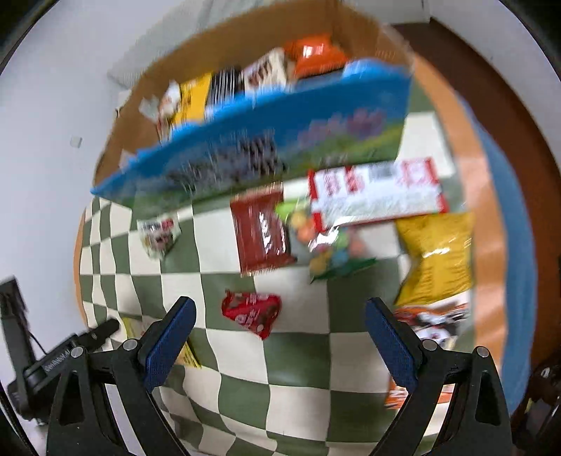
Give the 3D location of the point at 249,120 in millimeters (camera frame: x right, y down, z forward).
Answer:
(-21, -82, 131)

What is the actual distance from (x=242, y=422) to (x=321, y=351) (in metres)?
0.19

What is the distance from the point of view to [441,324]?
0.526ft

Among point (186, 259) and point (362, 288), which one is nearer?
point (362, 288)

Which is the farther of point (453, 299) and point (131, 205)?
point (131, 205)

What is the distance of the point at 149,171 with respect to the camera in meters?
0.17

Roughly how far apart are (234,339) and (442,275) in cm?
25.1

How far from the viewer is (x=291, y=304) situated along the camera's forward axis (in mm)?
229

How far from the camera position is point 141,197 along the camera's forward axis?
0.753ft

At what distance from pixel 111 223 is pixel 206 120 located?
0.42 m

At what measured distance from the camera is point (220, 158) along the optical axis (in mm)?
174

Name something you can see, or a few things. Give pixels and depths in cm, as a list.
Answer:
- dark red pack (261, 230): 24.0 cm
- small white packet (160, 235): 27.9 cm
- small red packet (252, 310): 22.5 cm
- green-and-cream checked table (298, 354): 22.0 cm
- cardboard box (274, 147): 16.7 cm
- yellow bag (437, 256): 16.5 cm

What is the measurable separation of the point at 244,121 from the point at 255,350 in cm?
24.3

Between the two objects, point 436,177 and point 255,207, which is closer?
point 436,177

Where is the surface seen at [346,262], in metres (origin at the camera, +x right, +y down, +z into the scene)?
(0.066, 0.022, 0.209)

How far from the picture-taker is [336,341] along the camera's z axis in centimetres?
20.7

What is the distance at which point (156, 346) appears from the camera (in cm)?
6.4

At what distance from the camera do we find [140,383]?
0.04m
